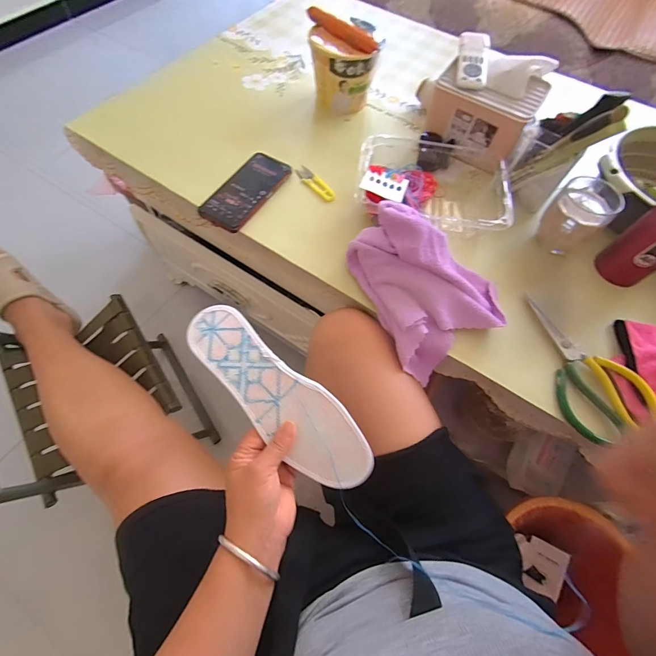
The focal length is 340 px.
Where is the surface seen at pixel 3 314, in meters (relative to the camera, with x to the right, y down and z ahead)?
(-0.614, -0.026, 0.647)

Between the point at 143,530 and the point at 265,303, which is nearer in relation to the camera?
the point at 143,530

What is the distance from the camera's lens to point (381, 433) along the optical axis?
1.352 feet

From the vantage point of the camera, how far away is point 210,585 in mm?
295

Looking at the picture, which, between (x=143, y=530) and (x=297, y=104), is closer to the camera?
(x=143, y=530)

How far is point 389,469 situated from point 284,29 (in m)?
0.97

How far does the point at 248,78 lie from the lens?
706 mm

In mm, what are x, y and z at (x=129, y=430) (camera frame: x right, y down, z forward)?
(-301, 156, 519)

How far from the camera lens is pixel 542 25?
1.01 meters

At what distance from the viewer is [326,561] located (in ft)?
1.25

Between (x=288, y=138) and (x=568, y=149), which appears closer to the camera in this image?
(x=568, y=149)

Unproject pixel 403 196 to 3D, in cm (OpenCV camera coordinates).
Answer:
(11.3, -19.6, 51.0)

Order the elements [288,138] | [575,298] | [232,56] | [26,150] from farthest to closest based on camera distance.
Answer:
[26,150] → [232,56] → [288,138] → [575,298]

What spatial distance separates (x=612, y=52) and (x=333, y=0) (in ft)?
2.73

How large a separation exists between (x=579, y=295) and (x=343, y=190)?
0.40m

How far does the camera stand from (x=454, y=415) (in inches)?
30.73

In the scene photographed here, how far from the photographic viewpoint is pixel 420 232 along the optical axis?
43.5 cm

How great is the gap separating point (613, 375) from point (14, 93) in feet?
8.30

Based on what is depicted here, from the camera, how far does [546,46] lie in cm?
101.6

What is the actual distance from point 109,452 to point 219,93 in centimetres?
67.3

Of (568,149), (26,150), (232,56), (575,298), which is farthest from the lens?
(26,150)

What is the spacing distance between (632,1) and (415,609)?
68.53 inches

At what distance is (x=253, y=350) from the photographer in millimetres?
374
